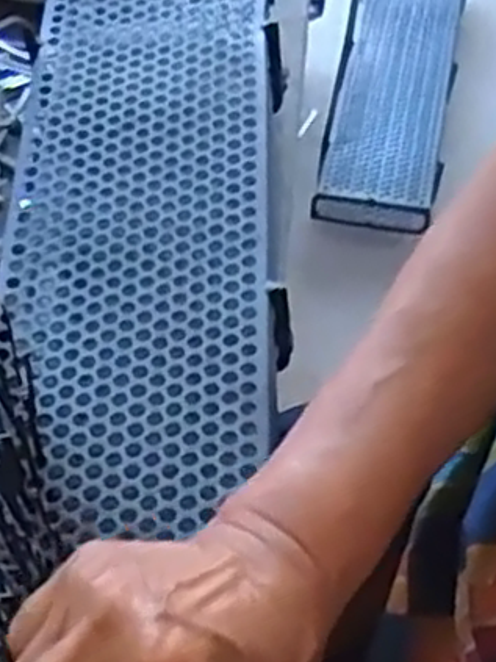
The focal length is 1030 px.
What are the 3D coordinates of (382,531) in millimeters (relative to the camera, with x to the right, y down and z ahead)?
(47, 70, 360)

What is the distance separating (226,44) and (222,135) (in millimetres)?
78

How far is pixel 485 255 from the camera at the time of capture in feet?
1.271

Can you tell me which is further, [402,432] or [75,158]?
[75,158]

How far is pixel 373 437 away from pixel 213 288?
0.186 m

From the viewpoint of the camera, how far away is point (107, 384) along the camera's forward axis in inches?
19.56

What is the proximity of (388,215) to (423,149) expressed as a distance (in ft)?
0.399

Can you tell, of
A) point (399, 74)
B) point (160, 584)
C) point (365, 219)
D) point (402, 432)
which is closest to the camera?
point (160, 584)

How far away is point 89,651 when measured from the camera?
302 millimetres

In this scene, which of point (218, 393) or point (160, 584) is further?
point (218, 393)

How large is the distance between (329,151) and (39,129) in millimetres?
802

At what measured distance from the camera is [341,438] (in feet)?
1.212

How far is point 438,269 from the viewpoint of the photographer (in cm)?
39.2

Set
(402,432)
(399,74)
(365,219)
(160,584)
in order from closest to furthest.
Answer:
1. (160,584)
2. (402,432)
3. (365,219)
4. (399,74)

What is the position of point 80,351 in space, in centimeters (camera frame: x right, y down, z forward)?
(-8.3, 1.0, 51.1)

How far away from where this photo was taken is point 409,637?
50.6 cm

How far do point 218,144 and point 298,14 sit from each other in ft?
0.914

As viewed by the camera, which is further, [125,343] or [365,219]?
[365,219]

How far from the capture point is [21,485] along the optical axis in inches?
18.17

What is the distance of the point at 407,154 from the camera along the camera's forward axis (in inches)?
54.97

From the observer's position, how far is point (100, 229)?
56.4cm

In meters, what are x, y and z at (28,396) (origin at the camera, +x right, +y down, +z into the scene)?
(-0.105, 0.032, 0.490)

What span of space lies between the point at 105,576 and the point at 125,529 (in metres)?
0.126
